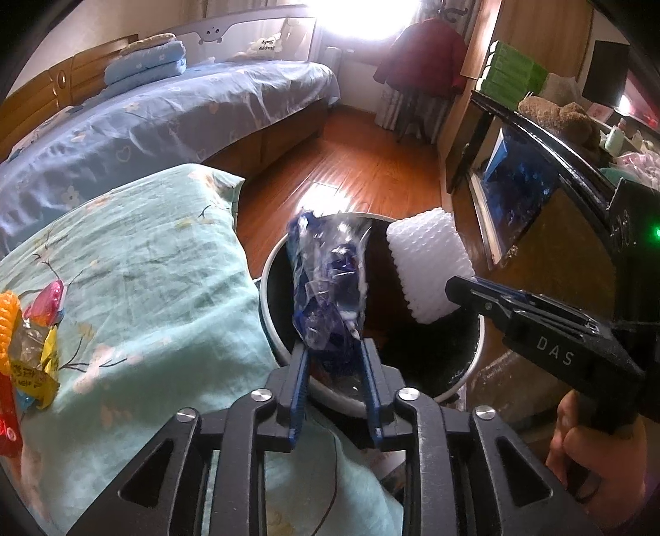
Taking point (217, 198) as the reference, point (196, 93) is farther away by 8.5 inches.
Looking at point (373, 464) and point (359, 71), the camera sits closer to point (373, 464).
Of point (369, 150) and point (327, 487), the one sitting further away is point (369, 150).
The distance between the lens and point (156, 313) is 5.5 inches.
